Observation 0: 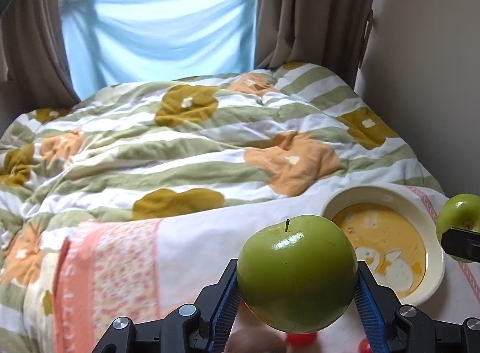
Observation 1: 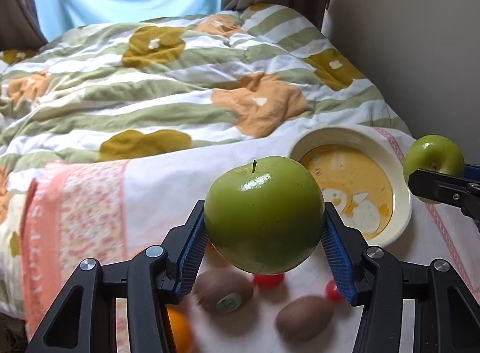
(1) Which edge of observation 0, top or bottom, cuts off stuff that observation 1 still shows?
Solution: bottom
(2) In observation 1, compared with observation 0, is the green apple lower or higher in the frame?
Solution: higher
